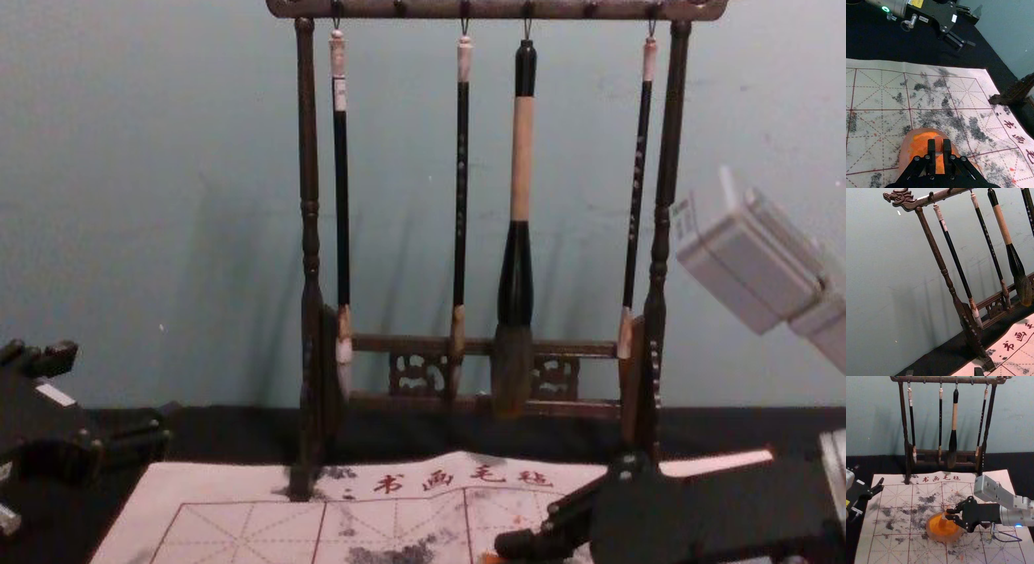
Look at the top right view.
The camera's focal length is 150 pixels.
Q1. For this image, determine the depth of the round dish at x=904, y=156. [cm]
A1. Approx. 21.4 centimetres

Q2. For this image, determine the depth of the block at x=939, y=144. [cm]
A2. Approx. 15.5 centimetres

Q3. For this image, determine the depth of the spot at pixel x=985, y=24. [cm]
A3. Approx. 64.6 centimetres

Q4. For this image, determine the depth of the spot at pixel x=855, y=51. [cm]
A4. Approx. 34.2 centimetres

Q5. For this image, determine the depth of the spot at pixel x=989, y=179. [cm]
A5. Approx. 24.3 centimetres

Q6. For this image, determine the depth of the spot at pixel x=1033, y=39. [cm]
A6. Approx. 45.9 centimetres

